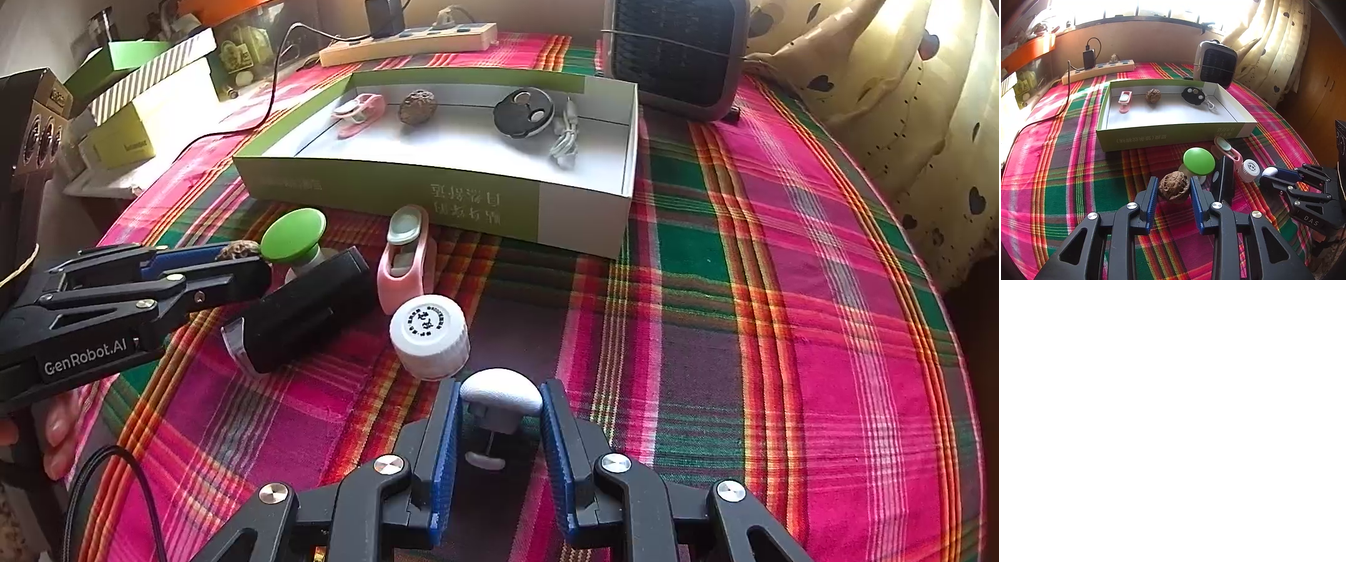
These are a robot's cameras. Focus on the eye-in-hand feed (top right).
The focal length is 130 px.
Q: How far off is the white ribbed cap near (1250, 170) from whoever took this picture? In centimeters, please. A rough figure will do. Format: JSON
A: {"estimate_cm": 15}
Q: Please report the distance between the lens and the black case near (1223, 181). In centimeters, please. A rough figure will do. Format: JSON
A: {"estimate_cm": 12}
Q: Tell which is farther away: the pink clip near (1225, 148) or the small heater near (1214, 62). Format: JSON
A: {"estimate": "small heater"}
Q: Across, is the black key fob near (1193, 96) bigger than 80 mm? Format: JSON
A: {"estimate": false}
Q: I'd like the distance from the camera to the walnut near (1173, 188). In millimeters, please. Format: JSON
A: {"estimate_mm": 105}
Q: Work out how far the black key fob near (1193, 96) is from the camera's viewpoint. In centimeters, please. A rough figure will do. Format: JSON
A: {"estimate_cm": 25}
